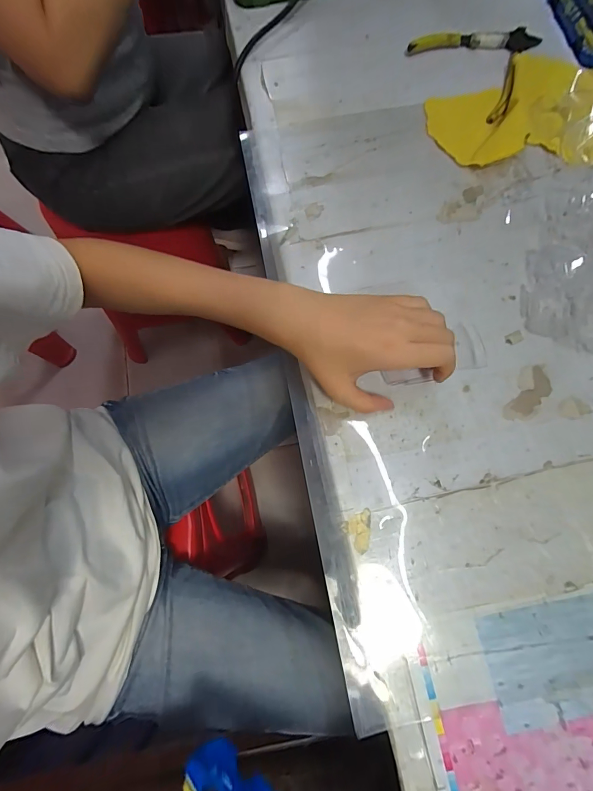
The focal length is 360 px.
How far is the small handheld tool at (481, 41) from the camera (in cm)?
41.9
